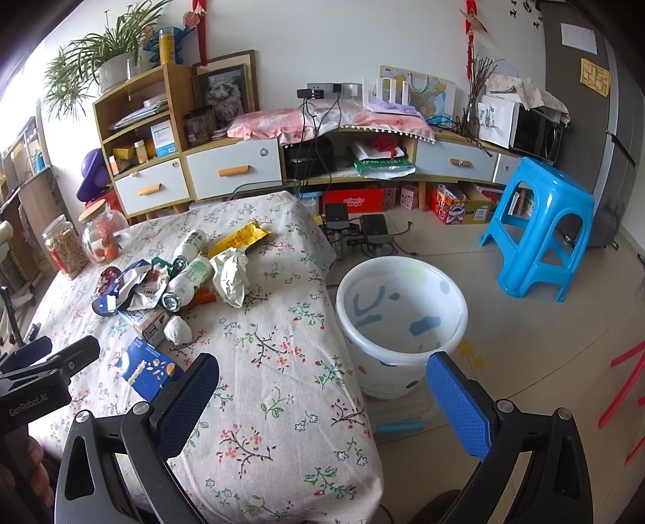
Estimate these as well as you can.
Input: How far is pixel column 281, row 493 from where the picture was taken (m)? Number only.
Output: 0.156
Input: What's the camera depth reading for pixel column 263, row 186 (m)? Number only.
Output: 0.897
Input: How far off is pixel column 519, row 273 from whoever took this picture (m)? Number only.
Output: 0.690
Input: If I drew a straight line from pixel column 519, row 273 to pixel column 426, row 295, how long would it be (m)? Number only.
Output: 0.604
